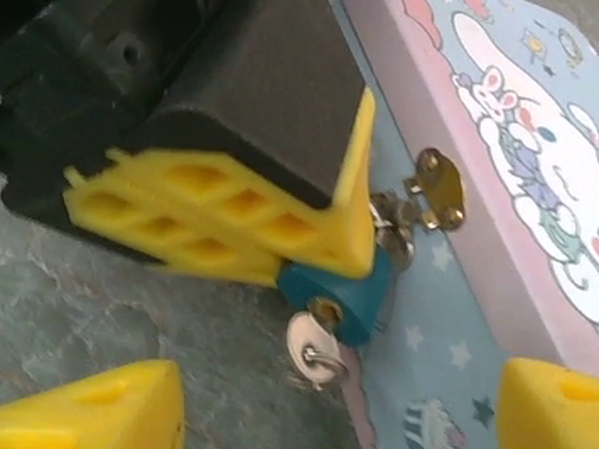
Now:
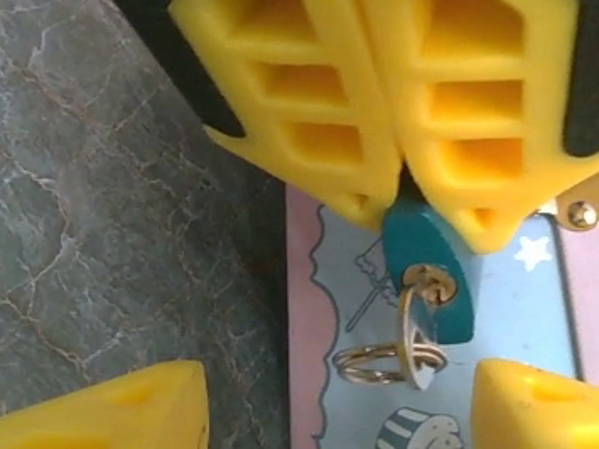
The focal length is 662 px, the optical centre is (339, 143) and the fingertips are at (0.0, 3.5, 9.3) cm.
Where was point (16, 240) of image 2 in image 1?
[125, 351]
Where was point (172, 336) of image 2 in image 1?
[269, 386]
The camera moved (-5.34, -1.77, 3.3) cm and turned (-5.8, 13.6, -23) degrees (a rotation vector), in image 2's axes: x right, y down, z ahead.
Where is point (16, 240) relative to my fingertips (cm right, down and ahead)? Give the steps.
In image 1: (125, 351)
Lens distortion: small
Without the rotation = (125, 351) rotated by (5.8, -13.6, 23) degrees = (-117, 160)
Parallax in x = -117 - 16 = -133 px
Pixels from centre = -117 - 339 = -456 px
Depth = (focal length × move right - pixels from centre × move ahead) / parallax = (662 × (-5.34) - (-456) × 3.3) / (-133) = (-3535.08 - (-1504.8)) / (-133) = -2030.28 / (-133) = 15.3 cm
Right of the camera = (x - centre x) × depth / focal length = (16 - 339) × 15.3 / 662 = -7.5 cm
Down from the camera = (y - centre y) × depth / focal length = (240 - 143) × 15.3 / 662 = 2.2 cm
Offset = (right, down, depth) - fingertips = (-7.5, 2.2, 15.3) - (0.0, 3.5, 9.3) = (-7.5, -1.3, 6.0) cm
Between the fingers? no
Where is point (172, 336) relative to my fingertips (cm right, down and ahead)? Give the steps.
In image 1: (269, 386)
Lens distortion: small
Without the rotation = (269, 386) rotated by (5.8, -13.6, 23) degrees = (29, 248)
Parallax in x = 29 - 172 = -143 px
Pixels from centre = 29 - 339 = -310 px
Depth = (focal length × move right - pixels from centre × move ahead) / parallax = (662 × (-5.34) - (-310) × 3.3) / (-143) = (-3535.08 - (-1023)) / (-143) = -2512.08 / (-143) = 17.6 cm
Right of the camera = (x - centre x) × depth / focal length = (172 - 339) × 17.6 / 662 = -4.4 cm
Down from the camera = (y - centre y) × depth / focal length = (336 - 143) × 17.6 / 662 = 5.1 cm
Offset = (right, down, depth) - fingertips = (-4.4, 5.1, 17.6) - (0.0, 3.5, 9.3) = (-4.4, 1.6, 8.3) cm
Between the fingers? no
